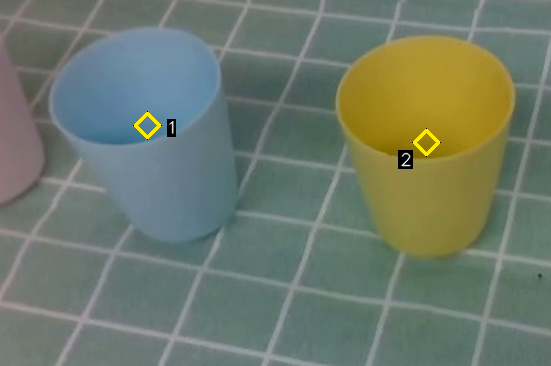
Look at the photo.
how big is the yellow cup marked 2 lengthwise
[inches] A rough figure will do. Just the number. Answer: 4
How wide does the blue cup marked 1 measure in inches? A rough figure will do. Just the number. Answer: 3
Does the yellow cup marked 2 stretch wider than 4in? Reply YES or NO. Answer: NO
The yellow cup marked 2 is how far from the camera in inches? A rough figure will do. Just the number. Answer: 18
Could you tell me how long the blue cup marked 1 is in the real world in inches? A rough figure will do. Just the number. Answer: 4
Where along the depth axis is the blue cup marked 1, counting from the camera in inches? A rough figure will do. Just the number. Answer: 18
